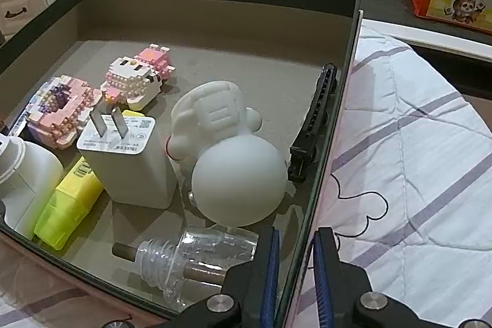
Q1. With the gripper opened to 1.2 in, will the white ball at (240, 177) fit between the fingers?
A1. no

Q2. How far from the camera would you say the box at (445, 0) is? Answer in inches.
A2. ~36.1 in

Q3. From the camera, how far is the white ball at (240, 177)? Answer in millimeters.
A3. ~145 mm

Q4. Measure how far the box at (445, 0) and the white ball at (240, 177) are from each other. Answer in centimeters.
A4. ~104.3 cm

